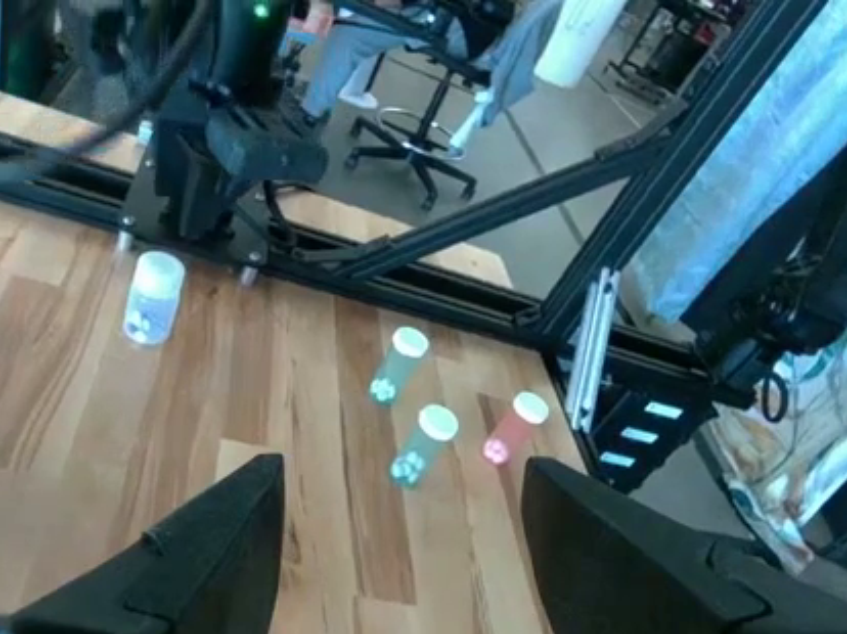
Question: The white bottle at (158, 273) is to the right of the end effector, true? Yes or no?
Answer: No.

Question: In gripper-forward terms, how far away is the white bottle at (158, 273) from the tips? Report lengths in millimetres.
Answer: 354 millimetres.

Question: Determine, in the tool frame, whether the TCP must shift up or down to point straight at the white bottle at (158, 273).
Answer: Down.

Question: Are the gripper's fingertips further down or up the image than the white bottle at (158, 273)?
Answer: Down.

